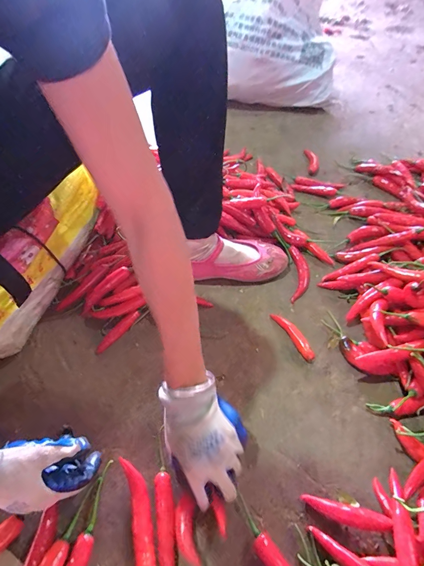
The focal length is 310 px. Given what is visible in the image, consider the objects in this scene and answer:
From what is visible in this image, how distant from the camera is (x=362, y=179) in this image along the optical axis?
2.483ft

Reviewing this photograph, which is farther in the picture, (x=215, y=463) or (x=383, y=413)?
(x=383, y=413)

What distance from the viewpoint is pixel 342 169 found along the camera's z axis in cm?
78.1

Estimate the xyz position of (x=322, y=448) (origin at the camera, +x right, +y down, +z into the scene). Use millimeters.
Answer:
(154, 230, 428)

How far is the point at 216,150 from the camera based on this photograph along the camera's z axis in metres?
0.458

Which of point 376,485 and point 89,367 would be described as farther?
point 89,367

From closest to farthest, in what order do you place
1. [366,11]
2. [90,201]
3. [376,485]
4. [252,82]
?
[376,485], [90,201], [252,82], [366,11]

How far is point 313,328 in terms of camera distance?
52.6 cm

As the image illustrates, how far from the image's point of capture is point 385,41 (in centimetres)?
134.8

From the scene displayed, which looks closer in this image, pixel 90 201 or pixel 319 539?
pixel 319 539

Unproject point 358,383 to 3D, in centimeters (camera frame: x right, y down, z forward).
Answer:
(22.6, 15.5, 47.6)

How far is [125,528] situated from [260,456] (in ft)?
0.623

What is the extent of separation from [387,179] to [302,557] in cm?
74.0

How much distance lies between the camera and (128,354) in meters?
0.504

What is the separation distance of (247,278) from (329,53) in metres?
0.824

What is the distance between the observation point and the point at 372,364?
0.477 meters

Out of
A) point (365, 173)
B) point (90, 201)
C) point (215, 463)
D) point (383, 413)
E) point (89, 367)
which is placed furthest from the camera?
point (365, 173)

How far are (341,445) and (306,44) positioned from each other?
103.0 cm

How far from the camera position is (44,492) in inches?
12.94

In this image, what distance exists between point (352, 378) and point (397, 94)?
101.3cm

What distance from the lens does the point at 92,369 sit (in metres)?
0.493

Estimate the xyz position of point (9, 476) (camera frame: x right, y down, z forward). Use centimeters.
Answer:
(-20.2, 19.3, 30.6)

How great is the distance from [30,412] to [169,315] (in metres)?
0.295
